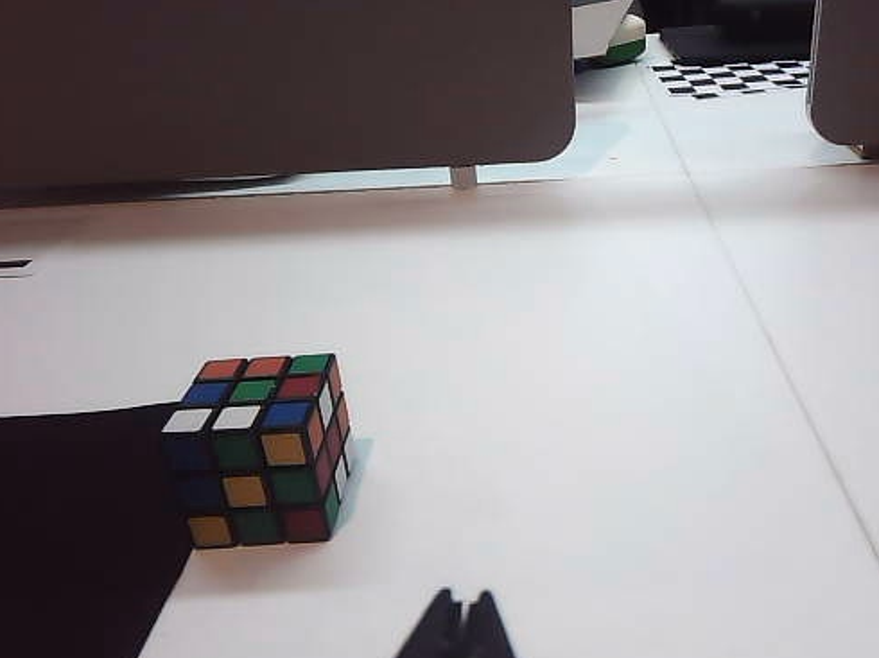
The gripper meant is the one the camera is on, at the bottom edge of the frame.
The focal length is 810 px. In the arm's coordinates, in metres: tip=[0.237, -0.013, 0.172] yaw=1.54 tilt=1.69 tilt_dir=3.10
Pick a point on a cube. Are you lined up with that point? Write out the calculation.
Cube: pixel (259, 452)
Spot straight below the gripper: below the image
Error right in the image ≈ -0.109 m
Error up in the image ≈ 0.190 m
Image right, in the arm's axes = (cos(yaw), sin(yaw)) = (cos(1.54), sin(1.54)) = (0.031, 1.000)
Image up, in the arm's axes = (-sin(yaw), cos(yaw)) = (-1.000, 0.031)
Move = error right × image right + error up × image up = -0.109 × (0.031, 1.000) + 0.190 × (-1.000, 0.031) = (-0.193, -0.103) m
Goal = tip + move = (0.237, -0.013) + (-0.193, -0.103) = (0.044, -0.116) m
Length of the move = √((-0.193)² + (-0.103)²) = 0.219 m
Lined up (within 0.02 m)? 0.219 ≥ 0.02, so no
